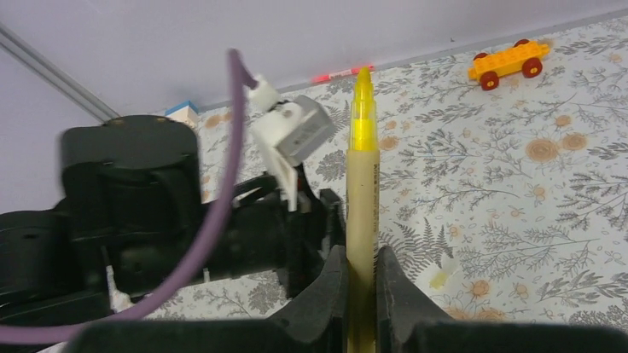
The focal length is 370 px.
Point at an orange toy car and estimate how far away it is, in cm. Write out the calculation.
Pixel: (508, 62)
Opposite edges: (467, 76), (548, 52)
Size in pixels = √((548 − 467)² + (76 − 52)²) = 84 px
True size ≈ 12.2 cm
Depth = focal length × true size / size in pixels = 370 × 12.2 / 84 = 53.7 cm
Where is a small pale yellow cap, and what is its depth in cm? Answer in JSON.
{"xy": [441, 277], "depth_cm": 45.2}
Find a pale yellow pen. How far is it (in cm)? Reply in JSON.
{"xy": [362, 170], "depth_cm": 11.6}
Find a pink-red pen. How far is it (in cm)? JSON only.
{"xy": [341, 73], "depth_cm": 72.6}
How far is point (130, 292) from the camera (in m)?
0.228
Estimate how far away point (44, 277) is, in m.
0.197
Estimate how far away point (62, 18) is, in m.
0.681
